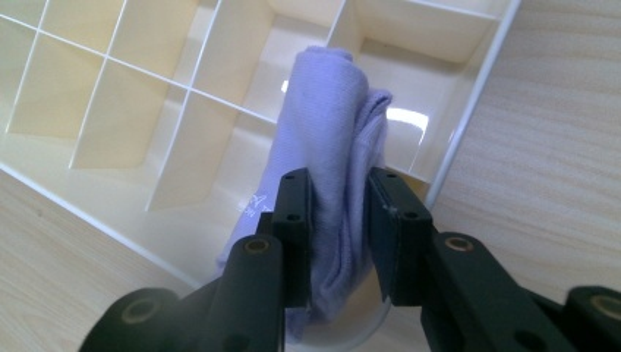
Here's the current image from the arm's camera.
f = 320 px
[request] Would you say the spot at pixel x=298, y=84 lies more than 5 centimeters from where the camera is? (yes/no)
[reply] yes
[request] From the spot at pixel x=131, y=113, how far is the spot at pixel x=141, y=49 in centimeters? Answer in a sentence.
[reply] They're about 3.9 centimeters apart.
[request] What is the distance between the camera and the spot at pixel x=240, y=176 in centimeters? Tell me briefly.
[reply] Estimated at 19.5 centimeters.
[request] Which one is closer to the lens, the spot at pixel x=141, y=49 or the spot at pixel x=37, y=269, in this image? Tell me briefly.
[reply] The spot at pixel x=141, y=49.
[request] So how far is the spot at pixel x=330, y=101 from the spot at pixel x=298, y=84 in centimeters? Tell me briefly.
[reply] ~1.3 centimeters
[request] I'd like the distance from the camera to the spot at pixel x=31, y=15. [centimeters] Answer in a sentence.
[reply] That's 22.2 centimeters.
[request] i need the depth for the spot at pixel x=131, y=113
[centimeters] Answer in a sentence.
[reply] Its depth is about 19.3 centimeters.
[request] What's the distance from my viewpoint to the spot at pixel x=330, y=101 in centimeters? Tell me briefly.
[reply] 9.5 centimeters.
